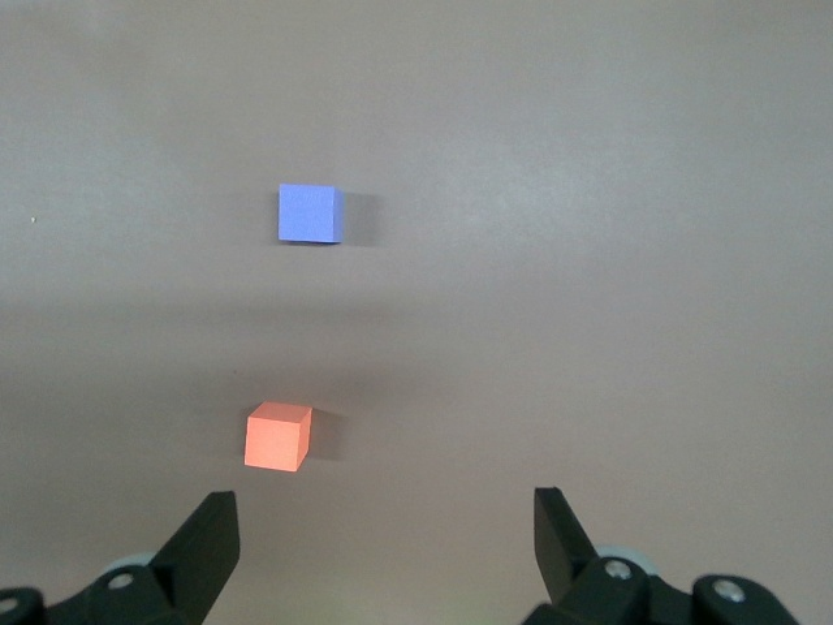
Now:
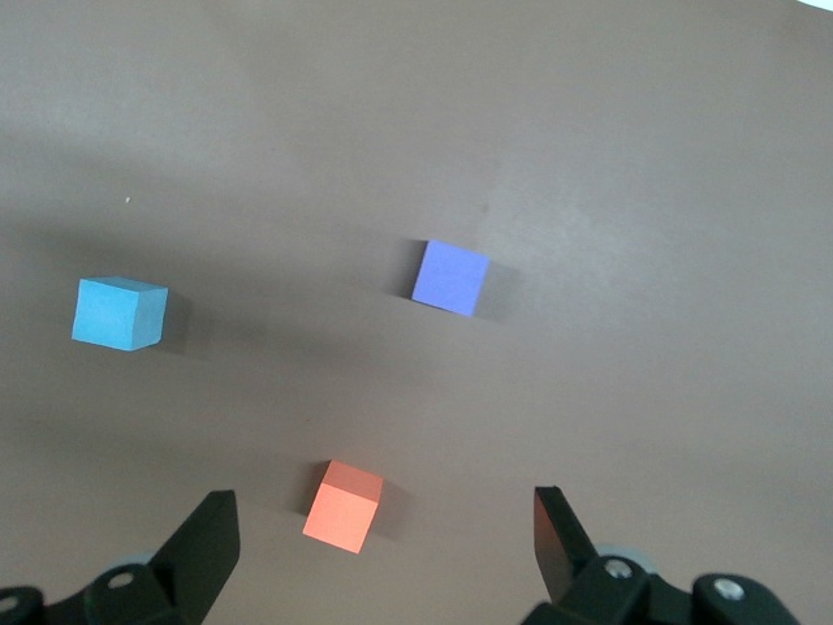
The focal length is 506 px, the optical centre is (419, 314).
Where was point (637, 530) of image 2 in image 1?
[547, 403]
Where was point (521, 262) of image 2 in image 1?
[378, 188]
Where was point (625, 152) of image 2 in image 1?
[443, 67]
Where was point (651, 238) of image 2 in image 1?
[487, 138]
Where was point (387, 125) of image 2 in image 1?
[231, 98]
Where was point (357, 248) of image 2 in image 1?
[235, 211]
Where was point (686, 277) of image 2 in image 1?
[528, 165]
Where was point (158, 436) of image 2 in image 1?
[114, 416]
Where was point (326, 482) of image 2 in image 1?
[253, 416]
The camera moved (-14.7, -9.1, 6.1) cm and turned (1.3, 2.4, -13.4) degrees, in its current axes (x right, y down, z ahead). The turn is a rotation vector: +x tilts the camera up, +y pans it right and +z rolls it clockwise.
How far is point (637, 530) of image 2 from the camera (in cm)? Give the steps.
In image 1: (547, 403)
Lens distortion: small
Without the rotation = (547, 403) rotated by (-1.3, -2.4, 13.4) degrees = (500, 439)
Parallax in x = 500 - 637 = -137 px
Pixels from centre = 500 - 419 = 81 px
Depth = (focal length · move right - pixels from centre · move ahead) / parallax = (506 · (-14.7) - 81 · 6.1) / (-137) = (-7438.2 - 494.1) / (-137) = -7932.3 / (-137) = 57.9 cm
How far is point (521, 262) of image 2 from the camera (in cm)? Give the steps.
In image 1: (378, 188)
Lens distortion: small
Without the rotation = (378, 188) rotated by (-1.3, -2.4, 13.4) degrees = (386, 191)
Parallax in x = 386 - 521 = -135 px
Pixels from centre = 386 - 419 = -33 px
Depth = (focal length · move right - pixels from centre · move ahead) / parallax = (506 · (-14.7) - (-33) · 6.1) / (-135) = (-7438.2 - (-201.3)) / (-135) = -7236.9 / (-135) = 53.6 cm
